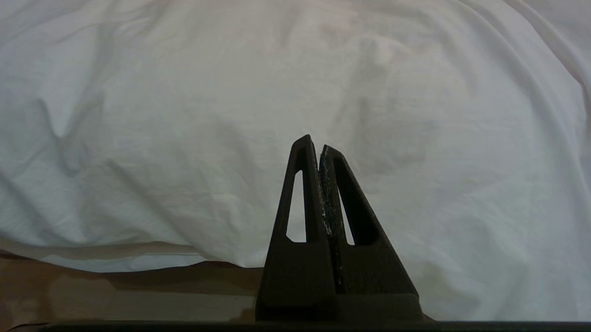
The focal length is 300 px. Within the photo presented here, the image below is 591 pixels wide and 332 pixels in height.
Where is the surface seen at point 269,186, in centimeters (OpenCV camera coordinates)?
(-2.7, 1.9, 30.4)

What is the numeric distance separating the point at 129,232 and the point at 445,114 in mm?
367

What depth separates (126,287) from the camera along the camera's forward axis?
2.441ft

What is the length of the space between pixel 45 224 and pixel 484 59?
0.518 m

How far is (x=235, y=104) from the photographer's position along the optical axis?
0.301 metres

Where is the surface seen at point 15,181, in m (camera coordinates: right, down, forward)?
(-0.290, 0.015, 0.307)

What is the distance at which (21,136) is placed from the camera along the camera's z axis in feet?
1.017

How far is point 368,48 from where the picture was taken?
12.88 inches

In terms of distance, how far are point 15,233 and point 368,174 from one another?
399 millimetres

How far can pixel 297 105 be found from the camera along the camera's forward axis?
30.5 cm

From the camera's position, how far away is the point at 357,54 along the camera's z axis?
1.062 feet

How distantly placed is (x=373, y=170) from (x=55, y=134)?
1.074 ft

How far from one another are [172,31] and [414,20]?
0.949 ft

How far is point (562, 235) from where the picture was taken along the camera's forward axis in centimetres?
28.3

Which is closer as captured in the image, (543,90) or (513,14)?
(543,90)

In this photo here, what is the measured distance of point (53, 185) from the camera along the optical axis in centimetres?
30.5

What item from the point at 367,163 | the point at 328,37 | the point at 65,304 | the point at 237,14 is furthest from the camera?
the point at 65,304

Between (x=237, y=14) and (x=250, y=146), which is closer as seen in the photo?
(x=250, y=146)

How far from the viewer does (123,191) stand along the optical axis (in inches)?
12.16

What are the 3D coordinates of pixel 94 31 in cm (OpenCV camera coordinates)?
(-24.6, -16.7, 36.1)

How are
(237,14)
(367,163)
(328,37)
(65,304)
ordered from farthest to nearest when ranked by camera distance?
(65,304) → (237,14) → (328,37) → (367,163)

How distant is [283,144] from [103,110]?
0.186 meters
